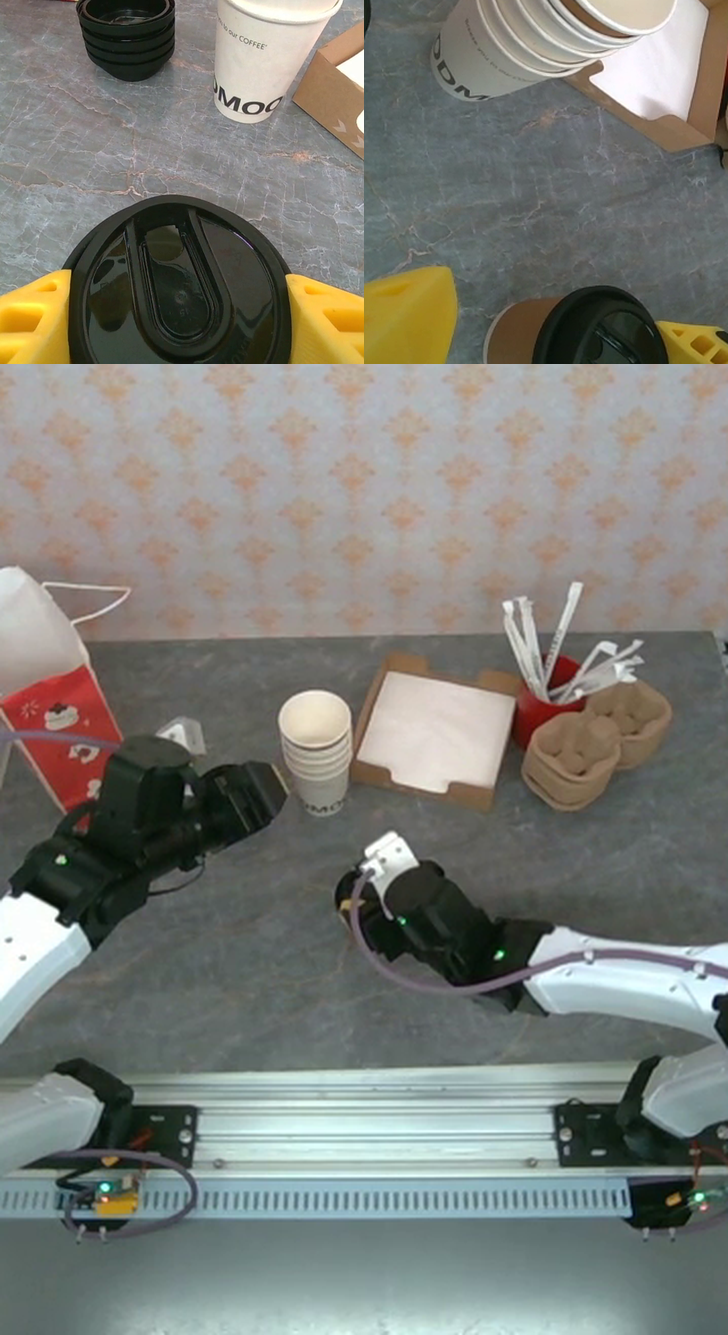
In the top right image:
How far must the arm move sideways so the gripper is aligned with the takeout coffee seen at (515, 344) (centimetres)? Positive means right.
-5.4
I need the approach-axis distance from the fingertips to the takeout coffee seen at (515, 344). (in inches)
4.5
